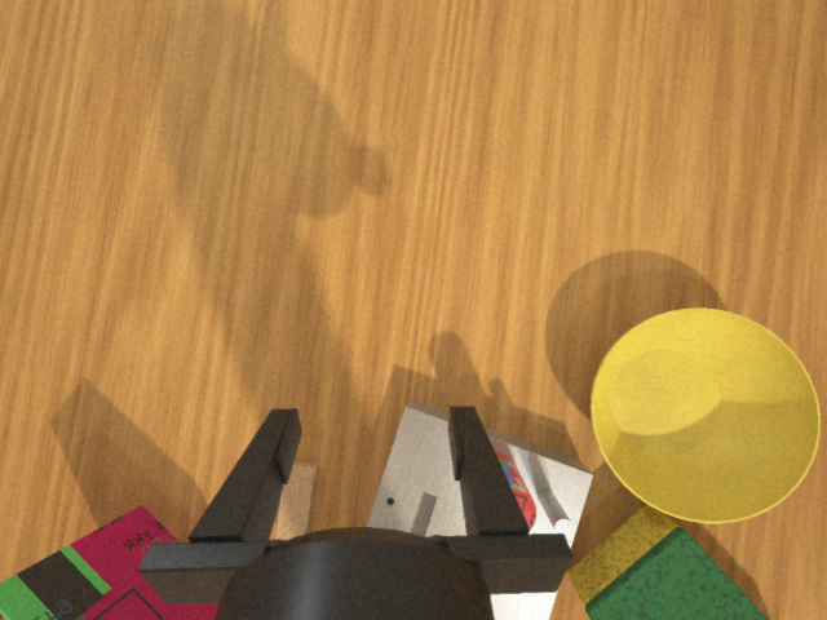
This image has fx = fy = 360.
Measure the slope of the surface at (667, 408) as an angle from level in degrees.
approx. 0 degrees
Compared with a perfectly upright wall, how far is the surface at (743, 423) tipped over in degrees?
approx. 43 degrees
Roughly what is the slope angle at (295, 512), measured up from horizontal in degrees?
approx. 0 degrees
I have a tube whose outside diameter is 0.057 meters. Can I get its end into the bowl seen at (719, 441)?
yes
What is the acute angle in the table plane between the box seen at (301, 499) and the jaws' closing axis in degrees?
approx. 82 degrees
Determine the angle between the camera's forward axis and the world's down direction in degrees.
approx. 7 degrees
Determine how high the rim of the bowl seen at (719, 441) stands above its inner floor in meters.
approx. 0.036 meters
